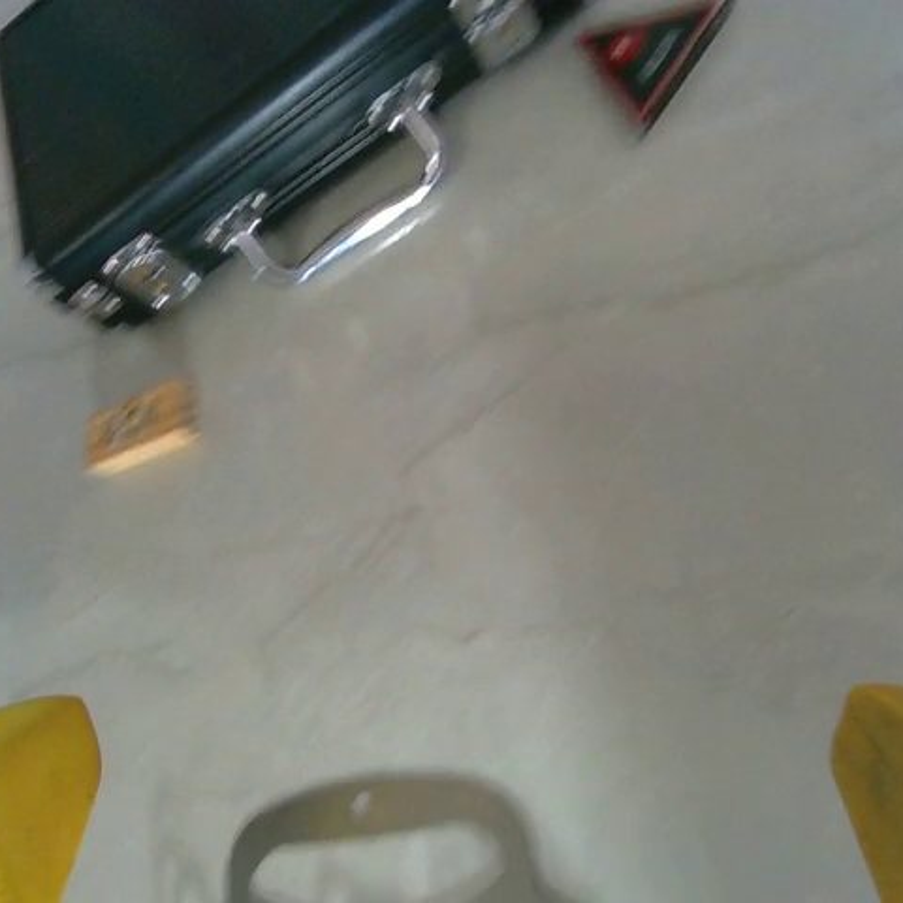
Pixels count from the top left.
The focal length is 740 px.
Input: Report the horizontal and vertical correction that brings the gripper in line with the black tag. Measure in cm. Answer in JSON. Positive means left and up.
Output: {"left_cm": -7.6, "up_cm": 8.6}
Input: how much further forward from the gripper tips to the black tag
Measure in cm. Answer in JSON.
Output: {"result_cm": 27.2}
